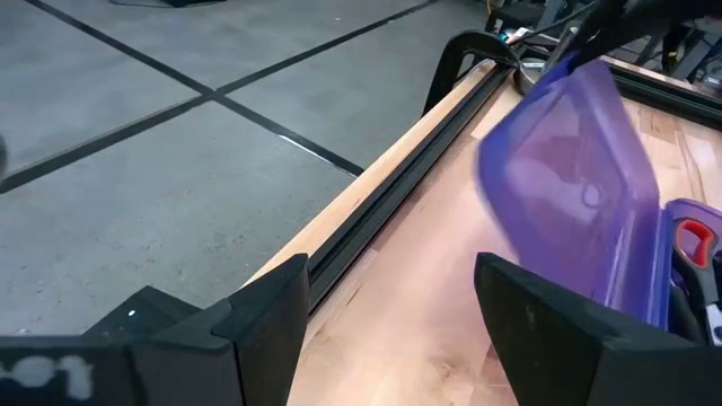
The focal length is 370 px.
[request] Please report the distance between the fingertips and the scissors at (x=693, y=266).
(A) 261 millimetres
(B) 565 millimetres
[reply] (A) 261 millimetres
